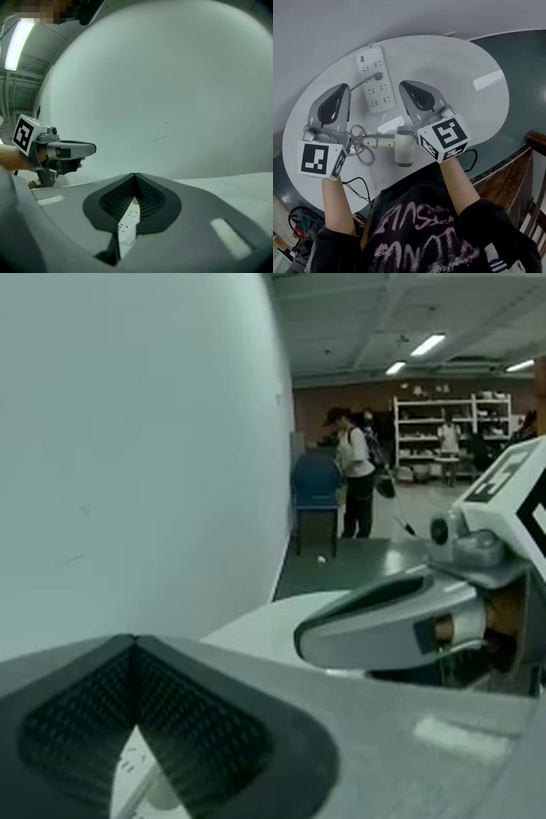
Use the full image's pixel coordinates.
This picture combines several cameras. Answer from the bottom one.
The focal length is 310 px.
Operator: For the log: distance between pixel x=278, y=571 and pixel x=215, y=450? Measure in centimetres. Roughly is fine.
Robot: 159 cm
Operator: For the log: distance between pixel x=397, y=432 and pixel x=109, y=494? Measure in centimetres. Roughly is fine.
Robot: 559 cm
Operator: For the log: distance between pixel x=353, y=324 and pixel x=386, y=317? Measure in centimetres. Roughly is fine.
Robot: 44 cm
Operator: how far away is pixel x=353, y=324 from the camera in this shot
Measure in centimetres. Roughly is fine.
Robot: 353 cm
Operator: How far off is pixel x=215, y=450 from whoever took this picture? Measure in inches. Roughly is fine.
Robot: 29 in
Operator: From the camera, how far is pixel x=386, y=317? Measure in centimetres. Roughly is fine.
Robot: 327 cm
